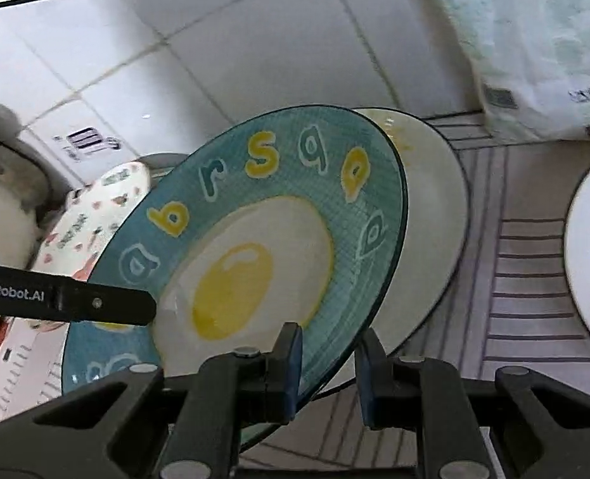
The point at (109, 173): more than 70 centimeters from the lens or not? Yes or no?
No.

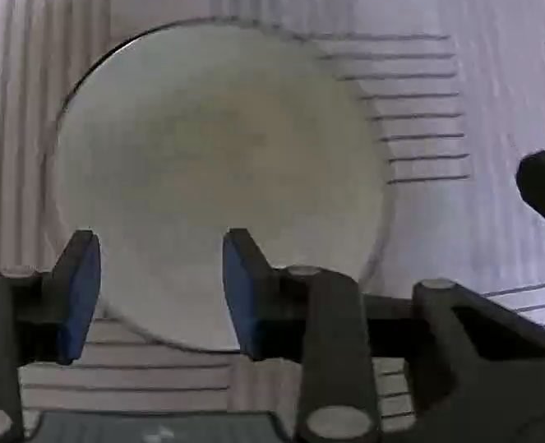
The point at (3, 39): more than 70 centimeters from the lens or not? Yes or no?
No.

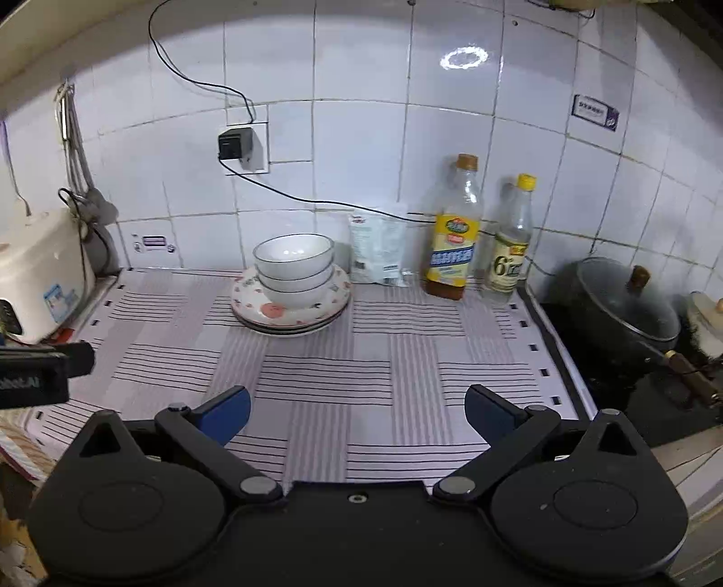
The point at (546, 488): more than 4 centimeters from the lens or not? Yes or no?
Yes.

